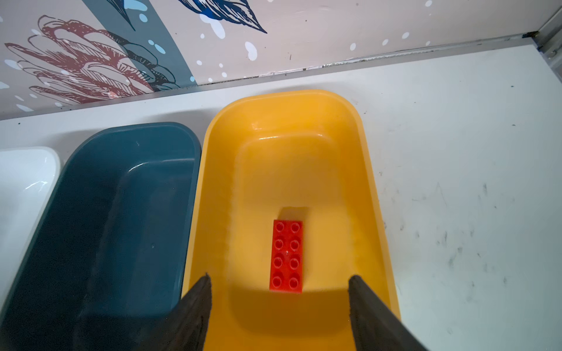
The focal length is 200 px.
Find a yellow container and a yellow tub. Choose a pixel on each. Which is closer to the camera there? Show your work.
Yellow container: at (349, 151), depth ~ 22.0 cm
Yellow tub: at (365, 170), depth ~ 17.7 cm
Compare the depths: 17.7 < 22.0
Answer: yellow tub
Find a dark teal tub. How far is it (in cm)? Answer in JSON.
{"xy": [91, 182], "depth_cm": 24.1}
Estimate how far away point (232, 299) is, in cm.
20.7
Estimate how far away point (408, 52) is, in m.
0.320
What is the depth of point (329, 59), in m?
0.333
